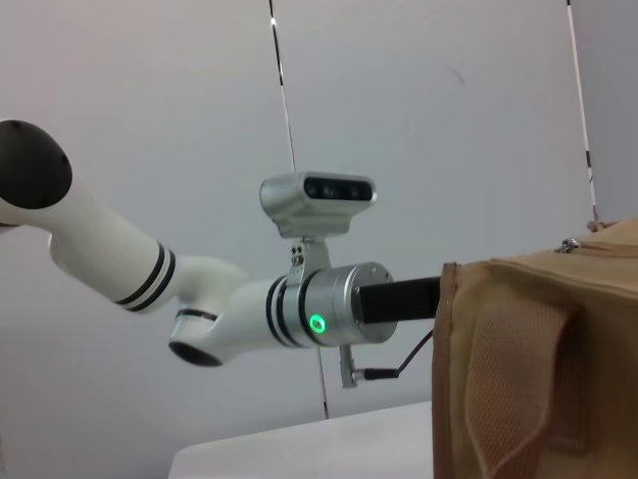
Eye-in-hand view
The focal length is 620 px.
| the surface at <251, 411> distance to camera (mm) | 789 |
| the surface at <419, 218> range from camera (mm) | 811 |
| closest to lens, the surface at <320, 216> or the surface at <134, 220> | surface at <320, 216> |
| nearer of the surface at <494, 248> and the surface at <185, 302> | surface at <185, 302> |
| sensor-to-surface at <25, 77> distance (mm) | 753 |
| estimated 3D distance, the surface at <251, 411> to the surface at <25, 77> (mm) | 493 |
